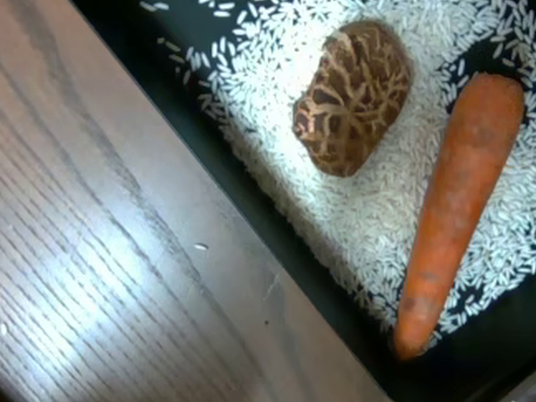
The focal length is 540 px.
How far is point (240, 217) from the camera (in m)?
0.257
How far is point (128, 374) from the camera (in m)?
0.276
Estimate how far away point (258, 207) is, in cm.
25.5
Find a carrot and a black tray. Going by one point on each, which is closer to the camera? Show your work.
Carrot: pixel (487, 113), depth ≈ 22.1 cm
Black tray: pixel (483, 358), depth ≈ 26.2 cm
Depths: 22.1 < 26.2
Closer: carrot
